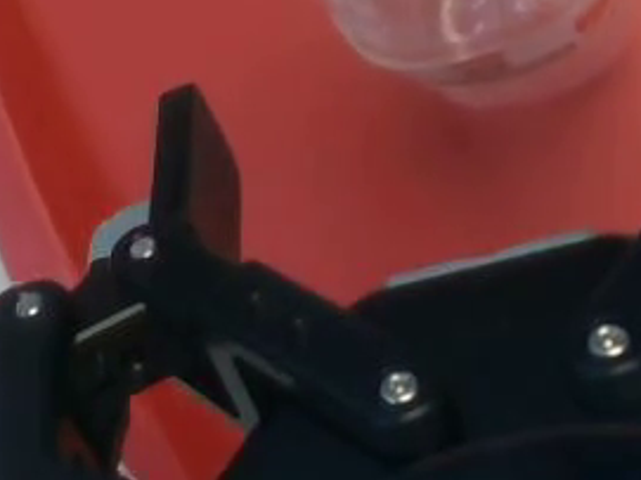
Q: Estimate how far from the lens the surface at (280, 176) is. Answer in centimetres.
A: I'd estimate 47.6 cm.
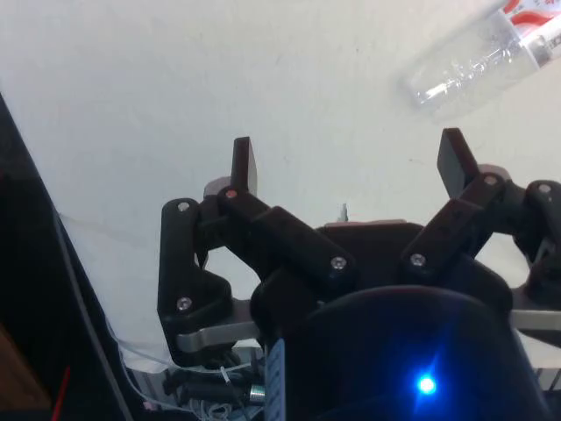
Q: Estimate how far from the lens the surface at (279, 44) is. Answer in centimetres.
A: I'd estimate 54.9 cm.
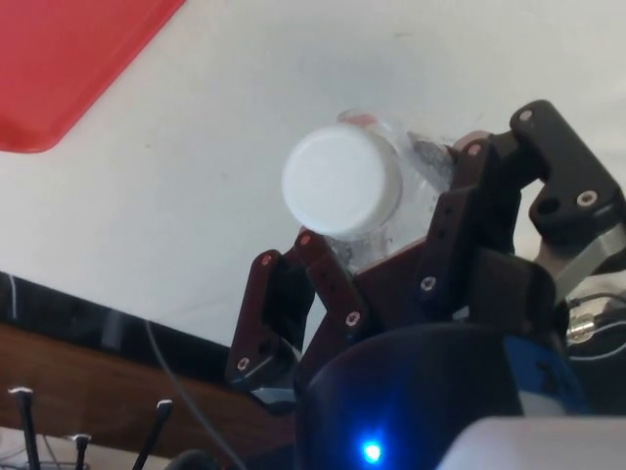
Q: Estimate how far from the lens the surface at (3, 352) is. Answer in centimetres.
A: I'd estimate 95.2 cm.
